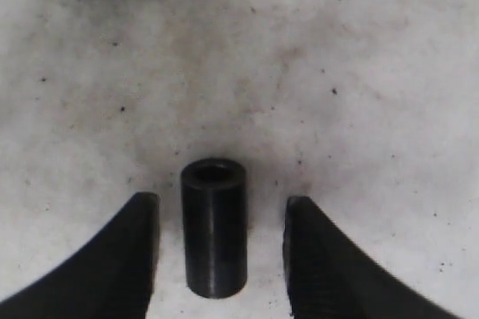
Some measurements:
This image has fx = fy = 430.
Width-wise, the short dark sleeve comes in at 0.017 m.
The span of the short dark sleeve along its longest direction is 0.037 m.
